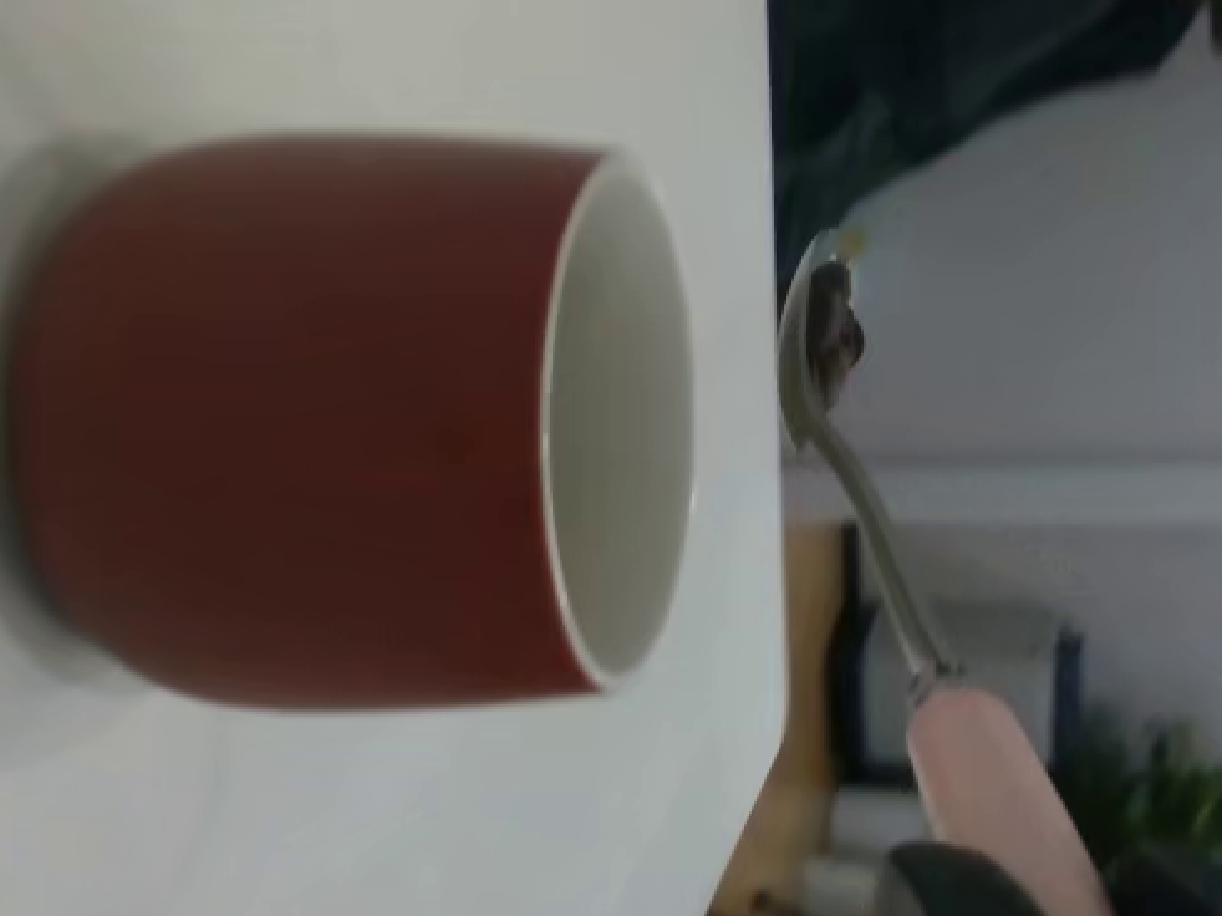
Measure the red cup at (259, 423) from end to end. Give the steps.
Actual size ≈ 11.3 cm
Edge pixels: (8, 423), (690, 423)
Size in the image = 690 − 8 = 682 px
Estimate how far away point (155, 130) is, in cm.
27.0
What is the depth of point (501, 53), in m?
0.42
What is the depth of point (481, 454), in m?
0.20
